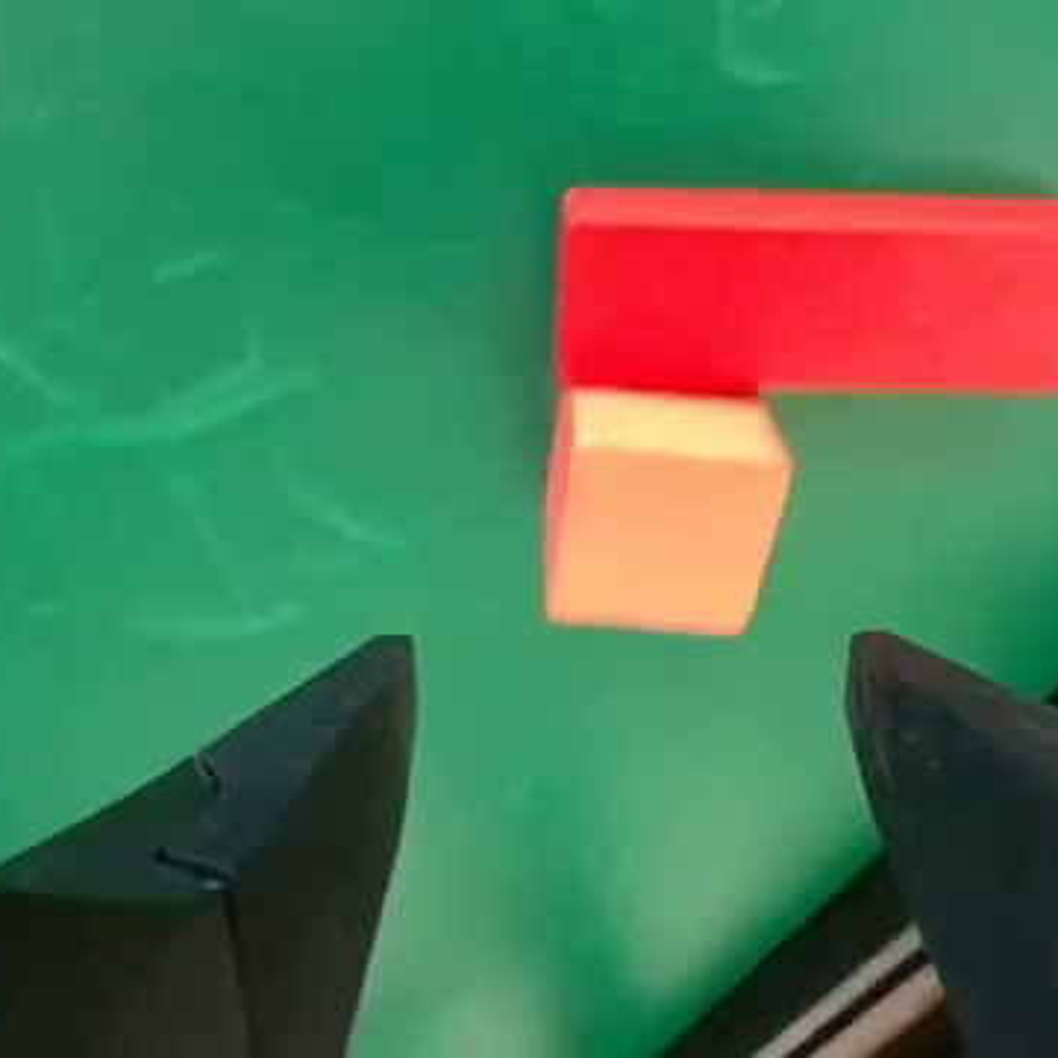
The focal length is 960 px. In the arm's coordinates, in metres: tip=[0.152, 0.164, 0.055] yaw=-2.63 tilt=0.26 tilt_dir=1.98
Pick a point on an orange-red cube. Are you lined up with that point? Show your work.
Orange-red cube: pixel (656, 512)
Where the gripper would land: (652, 596)
Error right in the image: about 0.001 m
Error up in the image: about 0.011 m
Image right, in the arm's axes = (cos(yaw), sin(yaw)) = (cos(-2.63), sin(-2.63)) = (-0.872, -0.490)
Image up, in the arm's axes = (-sin(yaw), cos(yaw)) = (0.490, -0.872)
Move = error right * image right + error up * image up = 0.001 * (-0.872, -0.490) + 0.011 * (0.490, -0.872) = (0.005, -0.010) m
New position = tip + move = (0.152, 0.164) + (0.005, -0.010) = (0.157, 0.154) m
Distance to move = sqrt(0.005^2 + (-0.010)^2) = 0.011 m
Lined up (within 0.02 m)? 0.011 < 0.02, so yes
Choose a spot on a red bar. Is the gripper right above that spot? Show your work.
Red bar: pixel (836, 289)
Where the gripper would land: (652, 596)
Error right in the image: about 0.023 m
Error up in the image: about 0.032 m
Image right, in the arm's axes = (cos(yaw), sin(yaw)) = (cos(-2.63), sin(-2.63)) = (-0.872, -0.490)
Image up, in the arm's axes = (-sin(yaw), cos(yaw)) = (0.490, -0.872)
Move = error right * image right + error up * image up = 0.023 * (-0.872, -0.490) + 0.032 * (0.490, -0.872) = (-0.004, -0.039) m
New position = tip + move = (0.152, 0.164) + (-0.004, -0.039) = (0.148, 0.125) m
Distance to move = sqrt((-0.004)^2 + (-0.039)^2) = 0.039 m
Lined up (within 0.02 m)? 0.039 >= 0.02, so no
